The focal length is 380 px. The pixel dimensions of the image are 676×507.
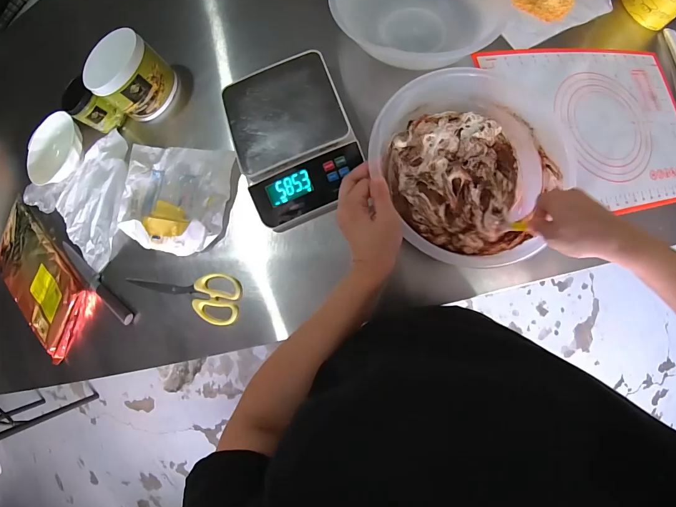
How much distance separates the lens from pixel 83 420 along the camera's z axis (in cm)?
158.1

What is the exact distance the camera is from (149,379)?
148.2 centimetres

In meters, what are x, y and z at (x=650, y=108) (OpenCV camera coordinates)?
(0.550, -0.288, 0.490)

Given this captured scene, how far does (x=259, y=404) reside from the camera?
0.330 meters

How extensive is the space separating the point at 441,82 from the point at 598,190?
299 mm

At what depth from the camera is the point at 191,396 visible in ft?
4.676

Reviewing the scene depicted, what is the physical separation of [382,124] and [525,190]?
21.8cm

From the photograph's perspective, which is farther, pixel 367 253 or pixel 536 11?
pixel 536 11

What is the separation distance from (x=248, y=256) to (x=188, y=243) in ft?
3.962

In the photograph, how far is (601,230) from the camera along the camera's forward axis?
10.96 inches

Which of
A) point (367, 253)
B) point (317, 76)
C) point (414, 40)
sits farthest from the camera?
point (414, 40)

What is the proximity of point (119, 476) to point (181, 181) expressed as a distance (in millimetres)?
1851

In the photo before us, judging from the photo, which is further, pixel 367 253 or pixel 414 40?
pixel 414 40

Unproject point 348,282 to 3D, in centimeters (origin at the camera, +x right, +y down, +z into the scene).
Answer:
(1.1, 2.9, 38.6)

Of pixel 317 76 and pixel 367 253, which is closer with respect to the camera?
pixel 367 253

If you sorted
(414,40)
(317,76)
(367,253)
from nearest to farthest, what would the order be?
(367,253), (317,76), (414,40)

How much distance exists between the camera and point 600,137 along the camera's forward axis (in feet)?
1.610

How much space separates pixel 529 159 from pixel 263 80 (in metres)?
0.384

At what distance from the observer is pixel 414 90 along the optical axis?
0.419 meters

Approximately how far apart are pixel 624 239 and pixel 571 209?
60mm

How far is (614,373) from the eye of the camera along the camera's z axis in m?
1.246

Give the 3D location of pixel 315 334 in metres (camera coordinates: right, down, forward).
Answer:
(-0.023, 0.077, 0.362)

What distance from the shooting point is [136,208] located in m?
0.523
